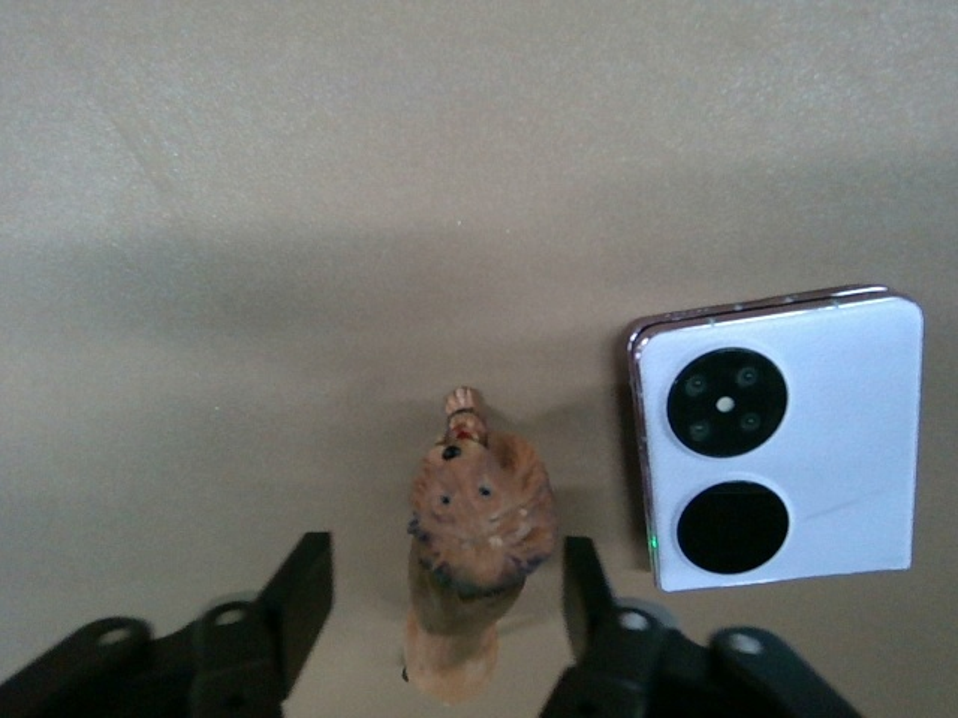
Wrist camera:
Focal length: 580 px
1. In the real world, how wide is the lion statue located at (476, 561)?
about 29 mm
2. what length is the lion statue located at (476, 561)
about 77 mm
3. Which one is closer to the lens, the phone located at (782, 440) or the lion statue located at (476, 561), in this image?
the lion statue
